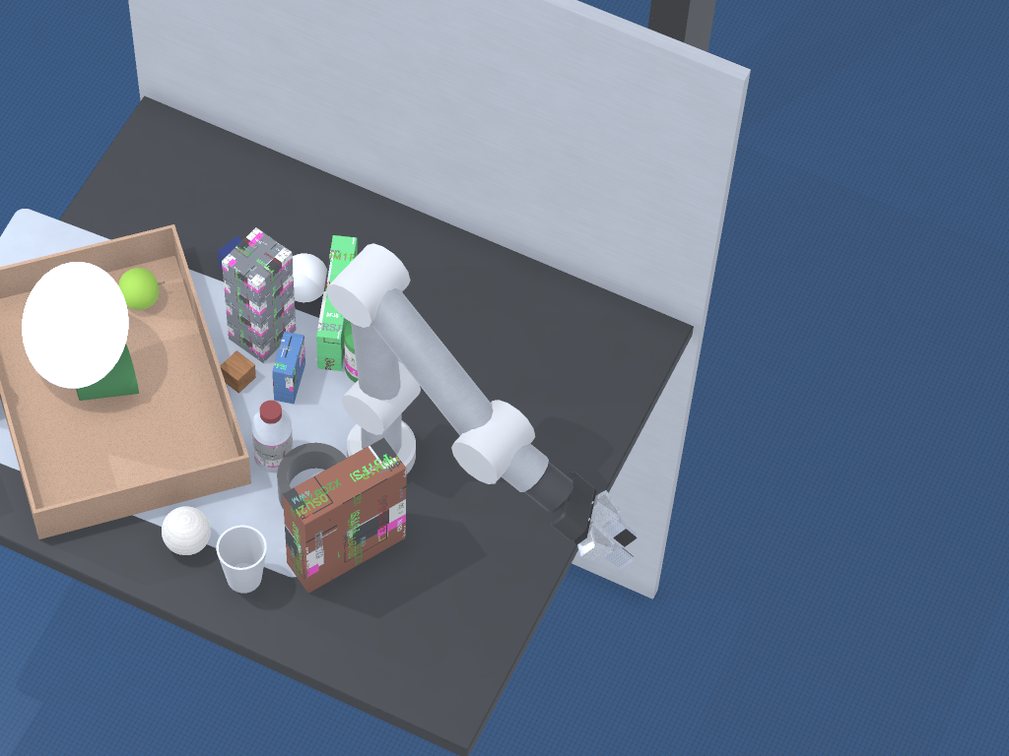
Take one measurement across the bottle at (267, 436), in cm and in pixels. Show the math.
True size ~ 5.4 cm
Endpoints: (252, 437), (292, 435)
Size in the image = sqrt((292 - 252)**2 + (437 - 435)**2) = 40 px
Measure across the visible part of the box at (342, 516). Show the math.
True size ~ 19.2 cm
Endpoints: (286, 548), (405, 481)
Size in the image = sqrt((405 - 286)**2 + (548 - 481)**2) = 137 px
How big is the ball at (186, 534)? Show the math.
True size ~ 6.5 cm
Endpoints: (186, 506), (186, 554)
Size in the image = 554 - 506 = 48 px
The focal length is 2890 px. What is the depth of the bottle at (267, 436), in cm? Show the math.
Depth = focal length * true size / size in the image = 2890 * 5.4 / 40 = 390.2 cm
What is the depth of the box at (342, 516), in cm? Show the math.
Depth = focal length * true size / size in the image = 2890 * 19.2 / 137 = 405.0 cm
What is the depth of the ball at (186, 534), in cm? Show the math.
Depth = focal length * true size / size in the image = 2890 * 6.5 / 48 = 391.4 cm
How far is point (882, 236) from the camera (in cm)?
532.0
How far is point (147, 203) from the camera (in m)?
4.245
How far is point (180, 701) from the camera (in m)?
4.790
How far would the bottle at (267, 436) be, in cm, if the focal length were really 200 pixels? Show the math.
Depth = focal length * true size / size in the image = 200 * 5.4 / 40 = 27.0 cm
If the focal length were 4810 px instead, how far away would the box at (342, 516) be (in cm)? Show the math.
Depth = focal length * true size / size in the image = 4810 * 19.2 / 137 = 674.1 cm
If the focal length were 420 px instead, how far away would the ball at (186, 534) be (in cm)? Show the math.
Depth = focal length * true size / size in the image = 420 * 6.5 / 48 = 56.9 cm
